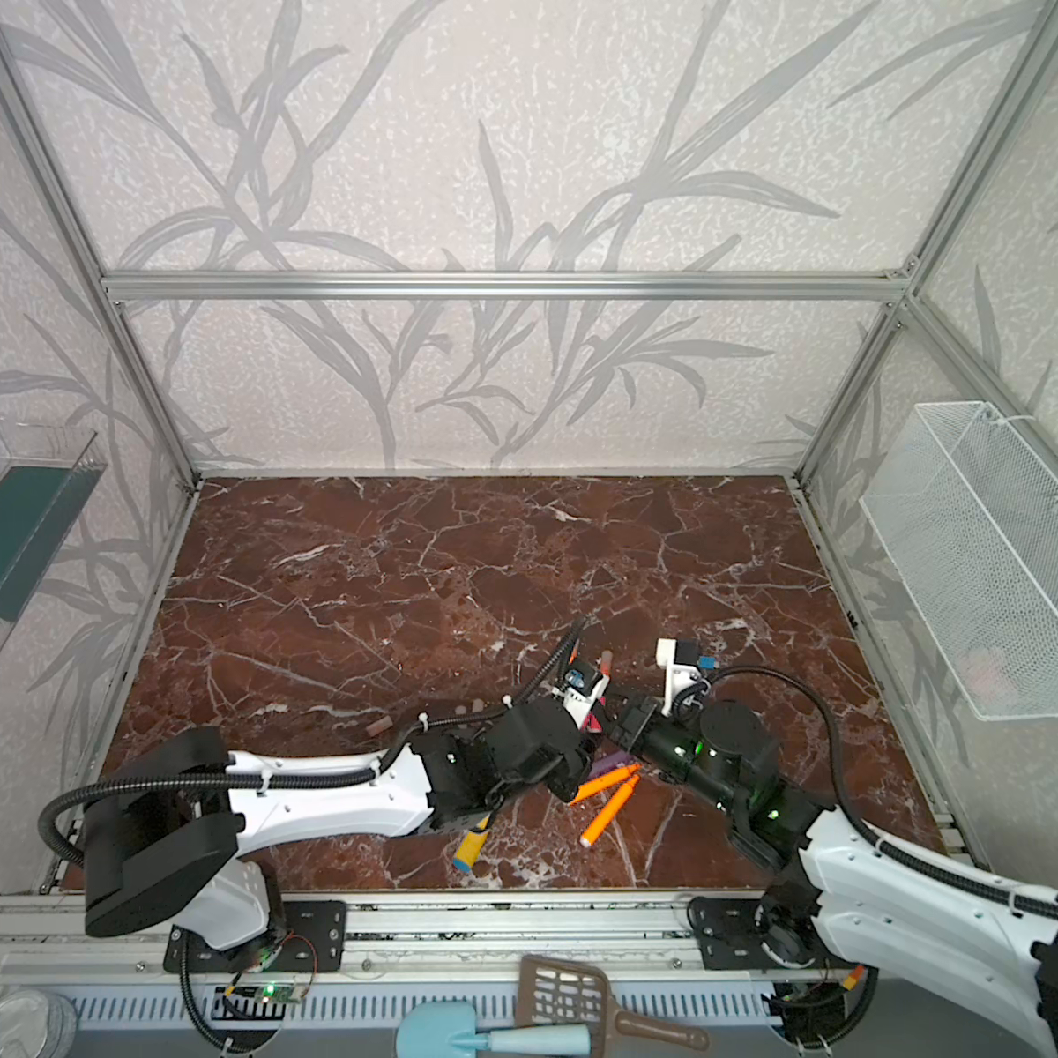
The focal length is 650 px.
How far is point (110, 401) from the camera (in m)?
1.032
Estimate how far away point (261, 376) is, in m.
1.116
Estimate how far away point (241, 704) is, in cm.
94.3
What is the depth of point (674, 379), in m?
1.135
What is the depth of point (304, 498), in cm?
120.3
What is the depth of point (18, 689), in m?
0.828
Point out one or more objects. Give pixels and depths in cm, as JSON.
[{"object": "aluminium mounting rail", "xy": [385, 934], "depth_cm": 76.6}, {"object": "clear round dish", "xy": [18, 1013], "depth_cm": 66.1}]
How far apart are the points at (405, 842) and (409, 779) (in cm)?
33.0
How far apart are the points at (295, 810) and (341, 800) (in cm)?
4.0
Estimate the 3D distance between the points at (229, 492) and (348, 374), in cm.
33.0
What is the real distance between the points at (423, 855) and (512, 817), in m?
0.122
